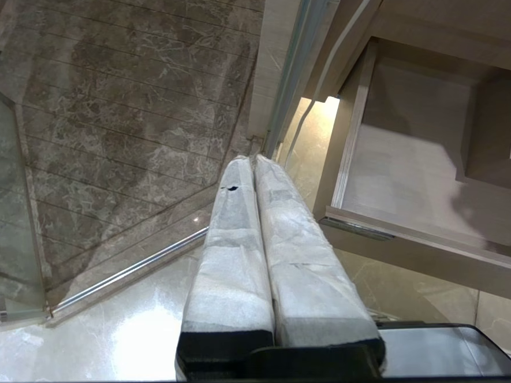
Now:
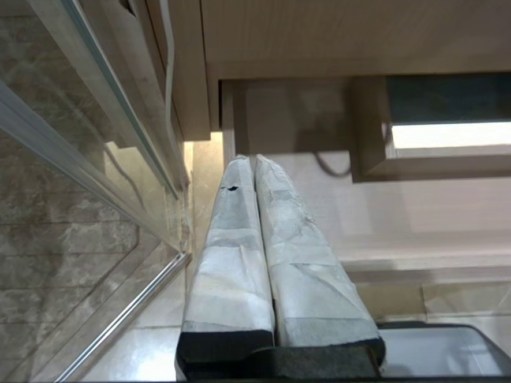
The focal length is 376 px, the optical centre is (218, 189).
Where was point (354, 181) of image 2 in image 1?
[456, 178]
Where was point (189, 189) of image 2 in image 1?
[279, 149]
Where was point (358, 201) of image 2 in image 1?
[455, 198]
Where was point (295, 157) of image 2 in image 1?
[406, 138]
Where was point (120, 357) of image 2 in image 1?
[169, 279]
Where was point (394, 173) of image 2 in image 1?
[498, 182]
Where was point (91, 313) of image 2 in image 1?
[156, 230]
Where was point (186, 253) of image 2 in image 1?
hidden
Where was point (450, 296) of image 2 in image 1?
[502, 332]
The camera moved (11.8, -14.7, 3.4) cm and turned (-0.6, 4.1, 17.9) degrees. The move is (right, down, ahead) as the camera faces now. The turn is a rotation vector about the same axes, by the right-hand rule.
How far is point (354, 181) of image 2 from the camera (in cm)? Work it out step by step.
Same point in image 1: (456, 178)
Lens distortion: small
With the camera's turn undone = (456, 178) rotated by (0.6, -4.1, -17.9) degrees = (406, 109)
Disparity in y = 109 - 181 = -72 px
Pixels from centre = 109 - 189 = -80 px
Depth = (focal length × move down - pixels from centre × move ahead) / disparity = (376 × (-14.7) - (-80) × 3.4) / (-72) = (-5527.2 - (-272)) / (-72) = -5255.2 / (-72) = 73.0 cm
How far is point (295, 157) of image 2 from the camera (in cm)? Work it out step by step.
Same point in image 1: (406, 138)
Lens distortion: small
With the camera's turn undone = (406, 138) rotated by (0.6, -4.1, -17.9) degrees = (350, 86)
Disparity in y = 86 - 157 = -71 px
Pixels from centre = 86 - 189 = -103 px
Depth = (focal length × move down - pixels from centre × move ahead) / disparity = (376 × (-14.7) - (-103) × 3.4) / (-71) = (-5527.2 - (-350.2)) / (-71) = -5177 / (-71) = 72.9 cm
